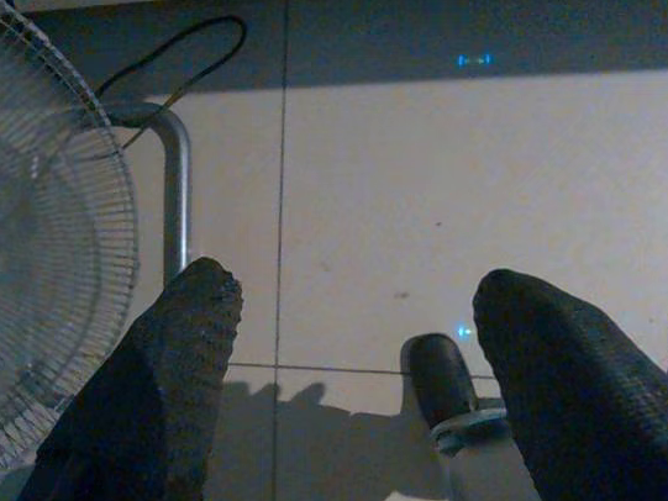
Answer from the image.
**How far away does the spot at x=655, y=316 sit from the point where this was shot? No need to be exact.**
Depth: 61 cm.

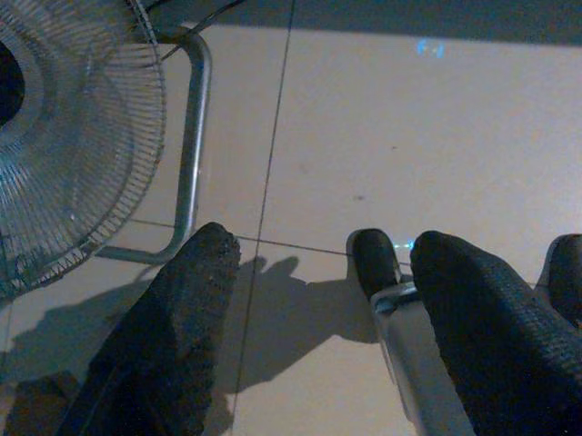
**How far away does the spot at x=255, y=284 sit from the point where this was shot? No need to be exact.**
Depth: 67 cm.

